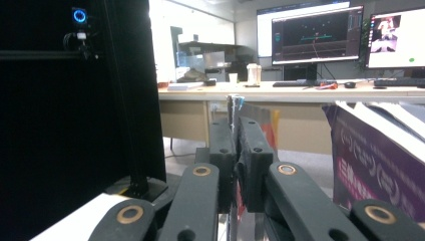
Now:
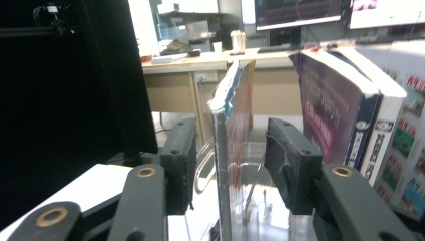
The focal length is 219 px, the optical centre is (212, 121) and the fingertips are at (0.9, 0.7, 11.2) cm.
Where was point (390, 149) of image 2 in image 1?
out of view
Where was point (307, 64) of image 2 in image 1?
[344, 119]
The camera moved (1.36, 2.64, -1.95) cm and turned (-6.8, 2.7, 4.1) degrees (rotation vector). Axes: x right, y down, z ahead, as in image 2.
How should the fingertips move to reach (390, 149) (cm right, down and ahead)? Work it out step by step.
In image 1: out of view, so can't triangulate
Depth ≈ 20.0 cm
Right of the camera ≈ 16.5 cm
Down from the camera ≈ 2.6 cm
From the fingertips = (right, down, depth) − fingertips = (16.5, 2.6, 20.0) − (0.9, 0.7, 11.2) = (15.6, 1.9, 8.8) cm
Would the fingertips close on that exact spot? no
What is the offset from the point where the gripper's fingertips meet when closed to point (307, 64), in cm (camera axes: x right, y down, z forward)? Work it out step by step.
In image 1: (344, 119)
Lens distortion: small
Without the rotation = (344, 119) rotated by (6.8, -2.7, -4.1) degrees = (330, 84)
Parallax in x = 330 − 307 = 23 px
Pixels from centre = 330 − 212 = 118 px
Depth = (focal length × move right − pixels from centre × move ahead) ÷ parallax = (219 × 1.36 − 118 × (-1.95)) ÷ 23 = (297.84 − (-230.1)) ÷ 23 = 527.94 ÷ 23 = 23.0 cm
Right of the camera = (x − centre x) × depth ÷ focal length = (307 − 212) × 23.0 ÷ 219 = 10.0 cm
Down from the camera = (y − centre y) × depth ÷ focal length = (64 − 121) × 23.0 ÷ 219 = -6.0 cm
From the fingertips = (right, down, depth) − fingertips = (10.0, -6.0, 23.0) − (0.9, 0.7, 11.2) = (9.1, -6.7, 11.8) cm
Would the fingertips close on that exact spot? no
